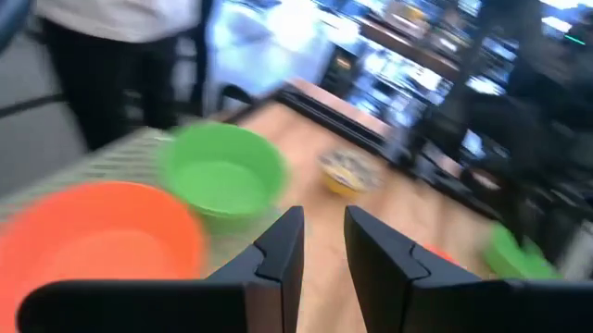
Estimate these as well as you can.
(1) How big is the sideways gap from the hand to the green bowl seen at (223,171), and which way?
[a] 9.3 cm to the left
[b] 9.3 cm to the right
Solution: [a]
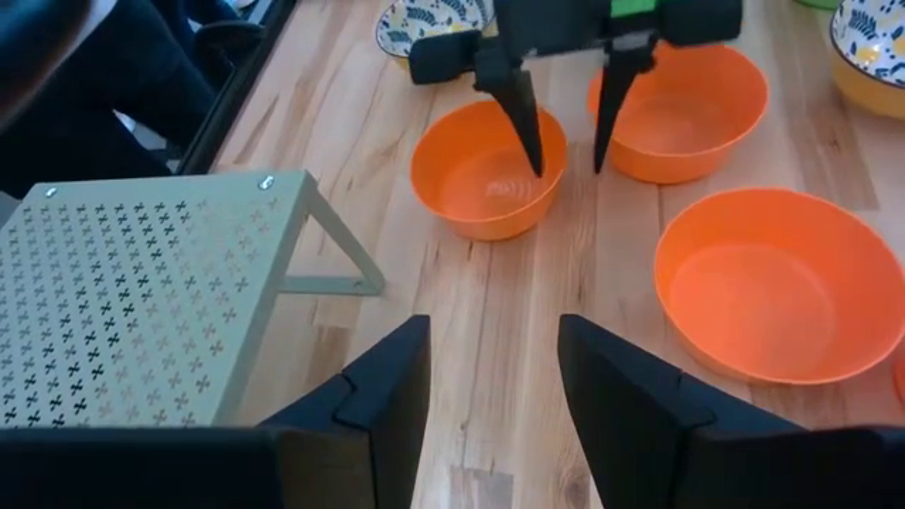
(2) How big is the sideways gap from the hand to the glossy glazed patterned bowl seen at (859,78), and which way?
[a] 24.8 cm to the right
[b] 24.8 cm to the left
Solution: [a]
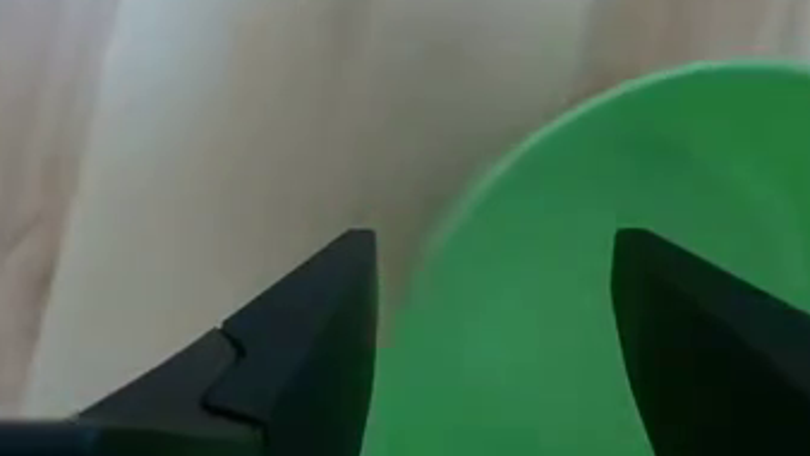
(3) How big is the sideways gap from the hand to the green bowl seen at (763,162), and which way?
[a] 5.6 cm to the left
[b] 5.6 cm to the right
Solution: [b]
